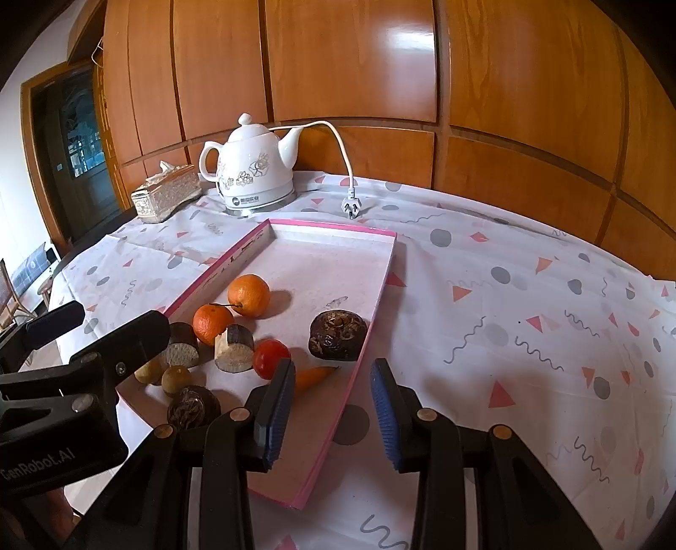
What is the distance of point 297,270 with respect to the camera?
30.1 cm

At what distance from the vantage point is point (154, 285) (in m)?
0.310

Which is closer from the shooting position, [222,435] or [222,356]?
[222,435]

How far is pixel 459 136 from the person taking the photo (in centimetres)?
36.6

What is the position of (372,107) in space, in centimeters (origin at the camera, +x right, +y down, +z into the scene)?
(7.6, -35.6, 39.6)

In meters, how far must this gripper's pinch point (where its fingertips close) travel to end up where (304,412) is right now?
0.066

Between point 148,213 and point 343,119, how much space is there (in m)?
0.502

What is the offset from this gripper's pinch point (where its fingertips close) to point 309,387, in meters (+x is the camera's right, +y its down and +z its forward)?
(-0.018, 0.031, 0.054)

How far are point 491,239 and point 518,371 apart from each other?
0.241 meters

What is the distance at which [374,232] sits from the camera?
1.031 feet

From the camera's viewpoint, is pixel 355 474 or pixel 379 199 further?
pixel 379 199

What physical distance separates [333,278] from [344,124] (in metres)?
0.363

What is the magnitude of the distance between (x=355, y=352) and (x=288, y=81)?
563mm

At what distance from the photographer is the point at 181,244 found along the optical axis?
390 millimetres

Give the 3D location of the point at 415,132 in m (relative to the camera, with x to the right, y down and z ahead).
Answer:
(0.154, -0.301, 0.394)

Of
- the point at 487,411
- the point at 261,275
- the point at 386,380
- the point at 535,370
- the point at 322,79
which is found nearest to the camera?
the point at 386,380

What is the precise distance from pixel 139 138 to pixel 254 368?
1.164 meters

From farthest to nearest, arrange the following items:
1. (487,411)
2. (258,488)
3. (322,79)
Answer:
(322,79) > (487,411) > (258,488)

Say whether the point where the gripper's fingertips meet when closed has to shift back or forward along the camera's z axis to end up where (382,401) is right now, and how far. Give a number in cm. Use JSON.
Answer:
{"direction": "back", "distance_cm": 3.4}

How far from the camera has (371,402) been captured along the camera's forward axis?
0.579ft

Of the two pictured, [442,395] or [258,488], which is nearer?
[258,488]

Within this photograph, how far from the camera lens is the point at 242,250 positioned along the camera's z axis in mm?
318

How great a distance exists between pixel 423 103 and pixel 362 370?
0.450 meters

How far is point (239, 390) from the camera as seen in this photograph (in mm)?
185

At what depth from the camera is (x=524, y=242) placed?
340 millimetres

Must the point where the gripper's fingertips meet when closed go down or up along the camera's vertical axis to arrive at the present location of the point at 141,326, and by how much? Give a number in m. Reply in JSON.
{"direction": "up", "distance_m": 0.024}

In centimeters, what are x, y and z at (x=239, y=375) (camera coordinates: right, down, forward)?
(-7.5, 6.5, 19.6)
